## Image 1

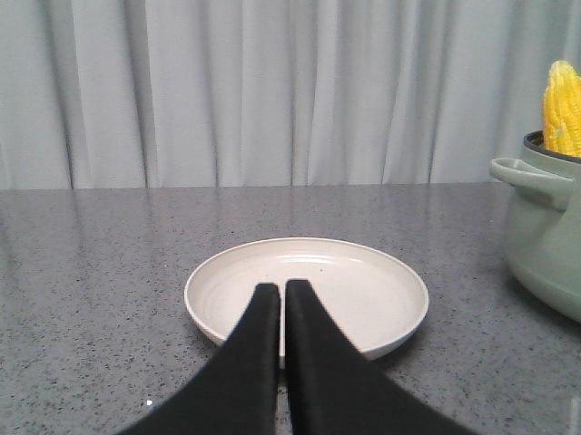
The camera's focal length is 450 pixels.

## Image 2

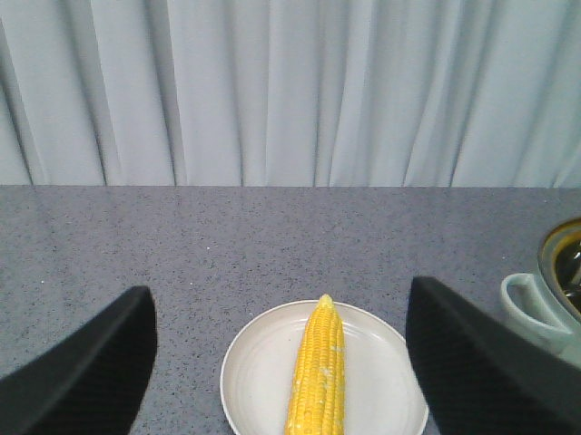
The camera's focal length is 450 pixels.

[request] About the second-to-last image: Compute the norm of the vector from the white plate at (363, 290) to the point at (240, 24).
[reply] 486 mm
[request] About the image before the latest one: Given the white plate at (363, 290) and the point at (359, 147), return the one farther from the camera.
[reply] the point at (359, 147)
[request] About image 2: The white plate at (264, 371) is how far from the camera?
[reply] 458 mm
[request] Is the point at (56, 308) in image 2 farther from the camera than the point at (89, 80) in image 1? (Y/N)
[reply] N
